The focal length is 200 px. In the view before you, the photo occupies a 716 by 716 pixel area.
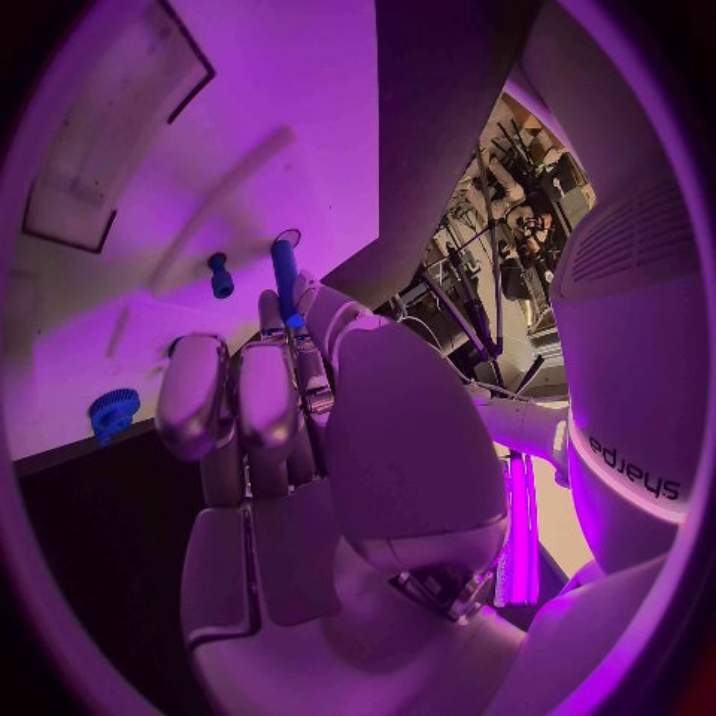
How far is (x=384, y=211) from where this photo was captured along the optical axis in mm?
188

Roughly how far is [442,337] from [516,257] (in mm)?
1708

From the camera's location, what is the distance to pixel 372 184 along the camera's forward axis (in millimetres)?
138

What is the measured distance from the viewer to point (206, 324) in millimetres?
149

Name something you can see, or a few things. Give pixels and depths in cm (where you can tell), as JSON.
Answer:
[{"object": "slim blue peg", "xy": [285, 278], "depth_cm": 12.1}, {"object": "short blue peg", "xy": [221, 275], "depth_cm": 9.7}, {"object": "board", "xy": [225, 134]}]

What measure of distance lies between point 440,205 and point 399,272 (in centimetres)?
20.5

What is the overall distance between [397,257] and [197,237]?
32.4 centimetres

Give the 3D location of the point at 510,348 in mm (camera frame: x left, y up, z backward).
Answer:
(-2489, 106, -2563)

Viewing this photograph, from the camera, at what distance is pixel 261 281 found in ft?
0.508

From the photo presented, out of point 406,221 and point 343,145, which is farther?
point 406,221

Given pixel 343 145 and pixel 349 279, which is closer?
pixel 343 145

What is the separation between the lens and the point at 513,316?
247.2cm

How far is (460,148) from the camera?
0.141 metres

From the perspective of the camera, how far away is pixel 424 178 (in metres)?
0.167

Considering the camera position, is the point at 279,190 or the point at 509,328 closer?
the point at 279,190

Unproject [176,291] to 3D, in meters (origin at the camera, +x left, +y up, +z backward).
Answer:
(0.111, 0.033, -0.096)

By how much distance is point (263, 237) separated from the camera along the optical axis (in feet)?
0.379

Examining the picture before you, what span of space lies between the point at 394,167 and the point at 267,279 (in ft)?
0.430
